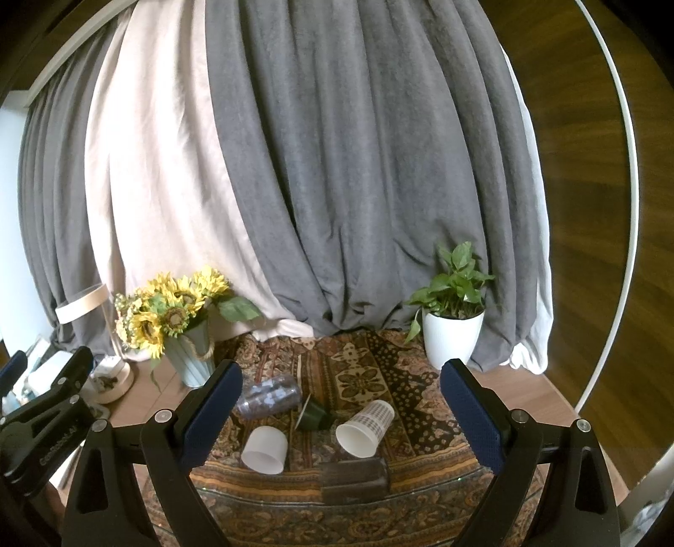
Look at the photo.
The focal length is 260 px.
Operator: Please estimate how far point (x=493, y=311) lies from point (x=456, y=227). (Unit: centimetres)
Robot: Best guess: 19.7 cm.
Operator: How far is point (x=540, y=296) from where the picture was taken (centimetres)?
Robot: That's 45.5 cm.
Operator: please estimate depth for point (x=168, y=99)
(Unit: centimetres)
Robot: Somewhere near 38.3 cm.
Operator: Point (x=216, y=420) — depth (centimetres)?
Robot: Its depth is about 8.0 cm.
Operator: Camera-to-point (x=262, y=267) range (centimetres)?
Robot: Point (x=262, y=267) sits about 65.3 cm away.
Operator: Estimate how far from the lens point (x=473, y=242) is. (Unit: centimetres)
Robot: That's 48.1 cm.
